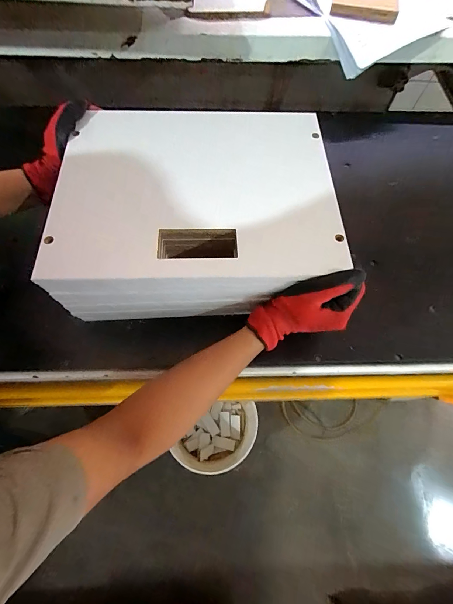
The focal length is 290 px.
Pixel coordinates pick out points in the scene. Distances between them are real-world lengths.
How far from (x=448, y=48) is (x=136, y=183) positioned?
68.0 centimetres

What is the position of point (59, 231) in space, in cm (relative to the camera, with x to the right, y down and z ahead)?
(-20.7, -8.7, 36.4)

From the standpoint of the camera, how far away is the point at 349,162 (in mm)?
612

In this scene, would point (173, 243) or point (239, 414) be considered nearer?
point (173, 243)

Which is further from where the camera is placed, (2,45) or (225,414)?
(225,414)

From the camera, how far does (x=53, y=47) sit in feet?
1.95

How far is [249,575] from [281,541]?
0.16m

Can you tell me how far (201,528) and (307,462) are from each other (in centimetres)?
48.4

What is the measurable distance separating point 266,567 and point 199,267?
4.038ft

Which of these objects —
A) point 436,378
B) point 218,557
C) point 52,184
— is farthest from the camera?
point 218,557

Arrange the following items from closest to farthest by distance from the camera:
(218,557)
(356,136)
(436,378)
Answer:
(436,378) → (356,136) → (218,557)

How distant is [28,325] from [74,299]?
17.6cm

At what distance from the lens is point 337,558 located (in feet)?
3.44

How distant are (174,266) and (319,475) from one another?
3.941ft

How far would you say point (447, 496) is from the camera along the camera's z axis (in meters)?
1.24

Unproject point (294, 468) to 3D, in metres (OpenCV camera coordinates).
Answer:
(0.279, 0.685, 1.210)

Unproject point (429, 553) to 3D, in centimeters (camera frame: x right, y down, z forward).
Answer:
(75.2, 93.0, 109.2)

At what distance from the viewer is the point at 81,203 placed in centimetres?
38.1

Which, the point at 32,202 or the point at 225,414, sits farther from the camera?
the point at 225,414

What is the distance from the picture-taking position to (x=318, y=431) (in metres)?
1.26

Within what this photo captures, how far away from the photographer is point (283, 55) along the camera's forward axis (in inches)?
23.46

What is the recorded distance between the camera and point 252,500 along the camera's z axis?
1.17m

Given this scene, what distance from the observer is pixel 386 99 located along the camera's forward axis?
91.6 centimetres
